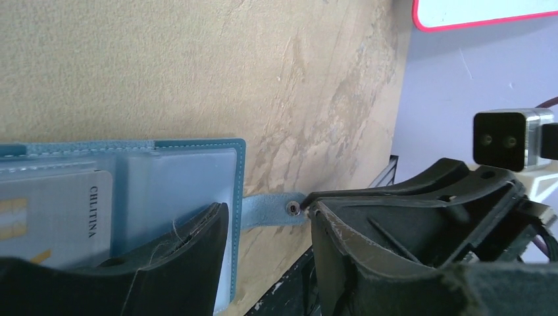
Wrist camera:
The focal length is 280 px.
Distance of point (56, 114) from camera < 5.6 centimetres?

no

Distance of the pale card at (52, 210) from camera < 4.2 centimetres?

no

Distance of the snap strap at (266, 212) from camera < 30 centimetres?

yes

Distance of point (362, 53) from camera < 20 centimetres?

no

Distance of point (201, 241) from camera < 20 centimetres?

yes

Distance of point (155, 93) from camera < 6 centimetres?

no

